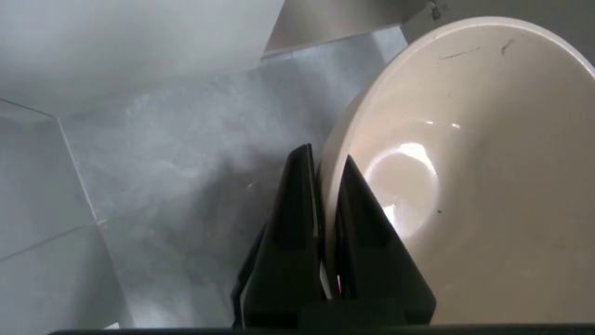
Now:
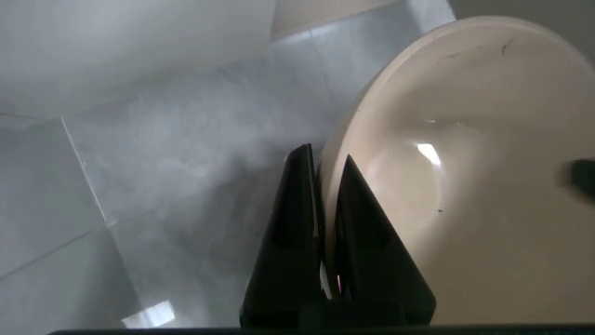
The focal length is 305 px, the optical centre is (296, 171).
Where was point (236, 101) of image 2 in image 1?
[226, 110]
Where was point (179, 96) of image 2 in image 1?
[174, 103]
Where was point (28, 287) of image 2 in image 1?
[35, 268]
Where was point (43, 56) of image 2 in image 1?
[84, 53]
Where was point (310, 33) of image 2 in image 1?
[292, 55]
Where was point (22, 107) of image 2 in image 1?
[40, 101]
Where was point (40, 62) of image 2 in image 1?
[78, 58]
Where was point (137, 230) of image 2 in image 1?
[126, 228]
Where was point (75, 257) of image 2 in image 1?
[71, 248]
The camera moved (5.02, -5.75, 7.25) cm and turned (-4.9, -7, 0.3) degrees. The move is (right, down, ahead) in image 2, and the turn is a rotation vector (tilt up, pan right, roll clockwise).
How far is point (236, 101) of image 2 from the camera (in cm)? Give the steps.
Same point in image 1: (226, 110)
Lens distortion: small
Corrected for the turn = (226, 110) rotated by (4.9, 7, -0.3) degrees = (263, 84)
Shift in x = 263 − 236 = 27 px
Pixels from centre = 263 − 296 = -33 px
Depth = (focal length × move right − pixels from centre × move ahead) ÷ shift = (305 × 5.02 − (-33) × 7.25) ÷ 27 = (1531.1 − (-239.25)) ÷ 27 = 1770.35 ÷ 27 = 65.6 cm
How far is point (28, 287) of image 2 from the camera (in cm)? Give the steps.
Same point in image 1: (35, 268)
Lens distortion: small
Corrected for the turn = (35, 268) rotated by (4.9, 7, -0.3) degrees = (99, 234)
Shift in x = 99 − 28 = 71 px
Pixels from centre = 99 − 296 = -197 px
Depth = (focal length × move right − pixels from centre × move ahead) ÷ shift = (305 × 5.02 − (-197) × 7.25) ÷ 71 = (1531.1 − (-1428.25)) ÷ 71 = 2959.35 ÷ 71 = 41.7 cm
